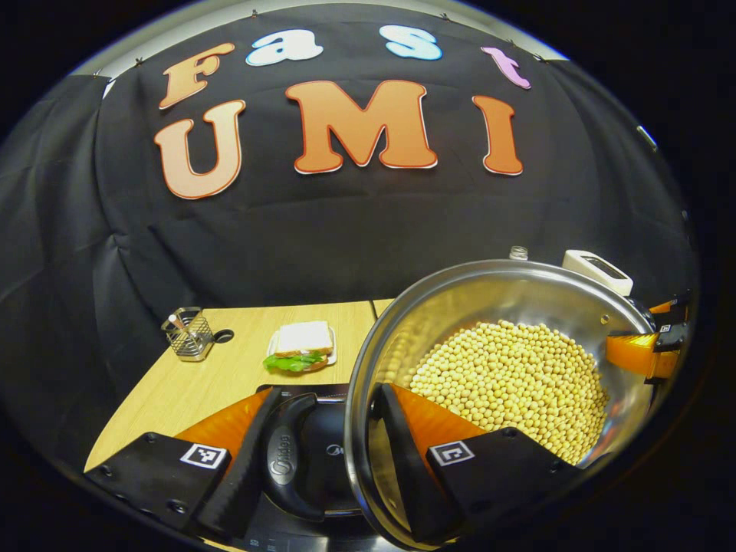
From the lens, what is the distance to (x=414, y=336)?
17.9 centimetres

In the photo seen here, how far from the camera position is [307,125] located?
0.467m

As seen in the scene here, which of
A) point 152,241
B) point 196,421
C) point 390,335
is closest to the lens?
point 390,335

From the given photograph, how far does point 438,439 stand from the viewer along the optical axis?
73 millimetres

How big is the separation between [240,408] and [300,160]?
573mm

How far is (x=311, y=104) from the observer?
0.443 meters

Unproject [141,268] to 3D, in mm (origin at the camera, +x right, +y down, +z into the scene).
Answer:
(-711, -32, 532)

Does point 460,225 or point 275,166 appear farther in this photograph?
point 460,225

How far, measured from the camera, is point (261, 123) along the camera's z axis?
447 mm

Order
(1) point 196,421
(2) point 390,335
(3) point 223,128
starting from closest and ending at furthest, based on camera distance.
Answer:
(2) point 390,335
(1) point 196,421
(3) point 223,128

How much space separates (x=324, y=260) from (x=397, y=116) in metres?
0.468

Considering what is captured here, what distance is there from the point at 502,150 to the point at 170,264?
1.109 metres

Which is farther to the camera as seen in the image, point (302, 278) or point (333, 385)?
point (302, 278)

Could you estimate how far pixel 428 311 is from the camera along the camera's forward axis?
18.1cm

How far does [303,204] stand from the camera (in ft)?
1.826

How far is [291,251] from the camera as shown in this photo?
0.609m

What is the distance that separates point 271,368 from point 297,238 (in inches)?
14.22

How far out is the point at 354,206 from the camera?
1.883 ft

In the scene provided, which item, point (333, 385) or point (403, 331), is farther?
point (333, 385)

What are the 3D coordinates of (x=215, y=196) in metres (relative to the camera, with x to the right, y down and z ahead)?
(-0.386, -0.241, 0.514)

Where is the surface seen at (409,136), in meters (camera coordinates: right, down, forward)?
(0.117, -0.383, 0.507)

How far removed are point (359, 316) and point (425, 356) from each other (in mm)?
413

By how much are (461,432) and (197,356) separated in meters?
0.535
